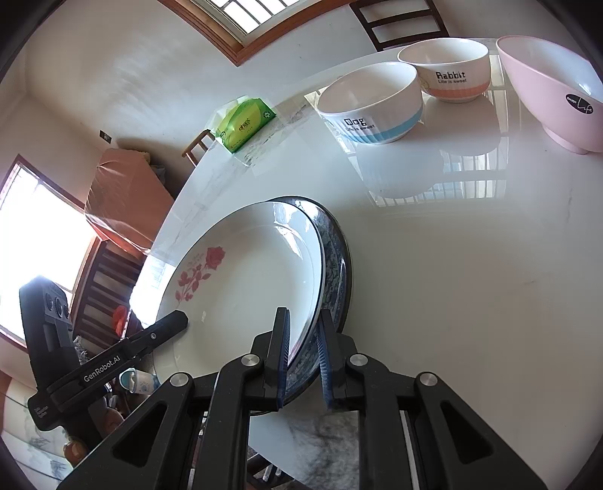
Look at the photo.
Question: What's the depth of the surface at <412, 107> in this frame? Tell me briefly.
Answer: It's about 15.8 centimeters away.

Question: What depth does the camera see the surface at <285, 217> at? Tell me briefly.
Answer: I'd estimate 17.7 centimeters.

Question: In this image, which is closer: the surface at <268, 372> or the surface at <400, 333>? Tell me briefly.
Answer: It's the surface at <268, 372>.

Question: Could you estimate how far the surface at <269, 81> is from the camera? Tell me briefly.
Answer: The camera is 99.9 centimeters from the surface at <269, 81>.

